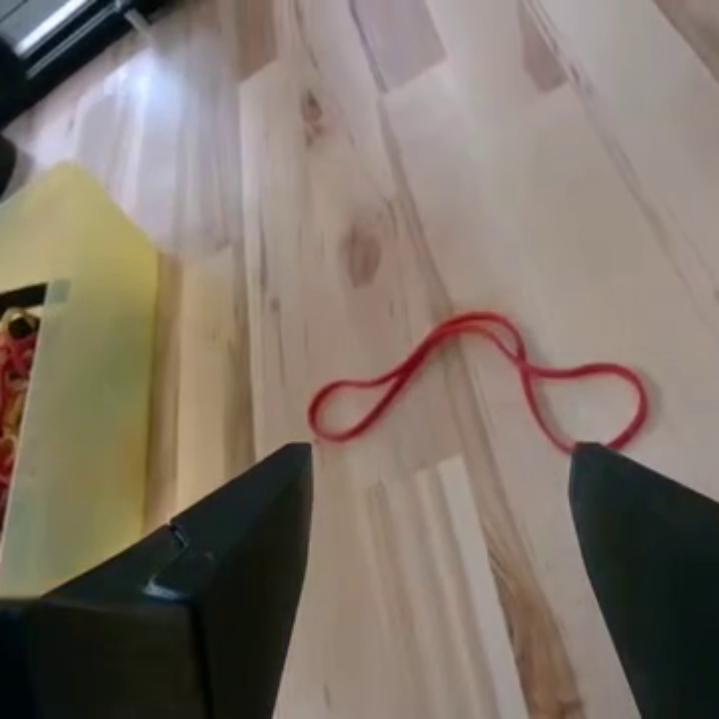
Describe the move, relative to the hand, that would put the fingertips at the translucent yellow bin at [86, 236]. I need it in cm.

16.1 centimetres to the left; 0.8 centimetres up; 21.7 centimetres forward

